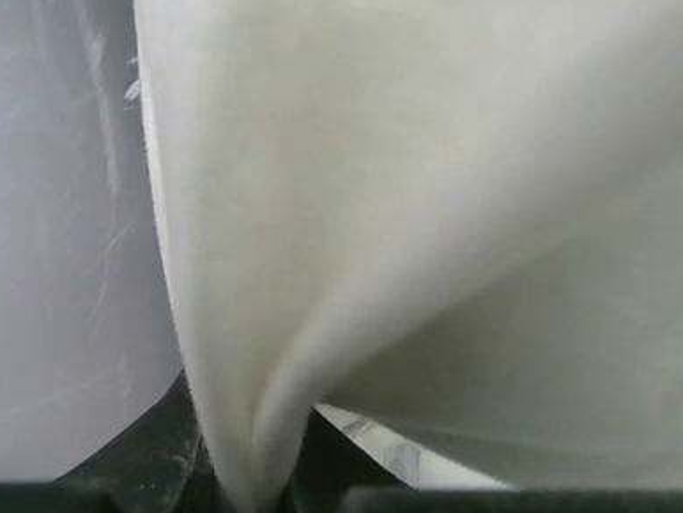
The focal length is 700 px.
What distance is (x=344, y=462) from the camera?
8.9cm

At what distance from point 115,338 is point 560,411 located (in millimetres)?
111

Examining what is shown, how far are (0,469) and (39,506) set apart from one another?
0.13 meters

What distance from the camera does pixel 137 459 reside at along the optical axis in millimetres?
80

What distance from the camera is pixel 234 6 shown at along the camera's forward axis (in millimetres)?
137

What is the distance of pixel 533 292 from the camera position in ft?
0.51

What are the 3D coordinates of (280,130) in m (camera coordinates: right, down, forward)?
(-0.012, -0.025, 0.137)

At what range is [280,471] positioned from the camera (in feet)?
0.28

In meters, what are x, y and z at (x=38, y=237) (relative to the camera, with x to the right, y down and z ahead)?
(-0.076, -0.005, 0.167)

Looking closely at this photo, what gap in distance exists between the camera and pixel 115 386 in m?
0.18

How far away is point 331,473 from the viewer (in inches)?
3.35

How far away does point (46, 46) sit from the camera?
18.4 cm

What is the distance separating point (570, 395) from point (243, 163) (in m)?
0.09

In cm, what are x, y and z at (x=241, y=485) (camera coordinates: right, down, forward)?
(-1.2, 2.8, 8.2)

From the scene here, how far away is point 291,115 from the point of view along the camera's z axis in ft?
0.45
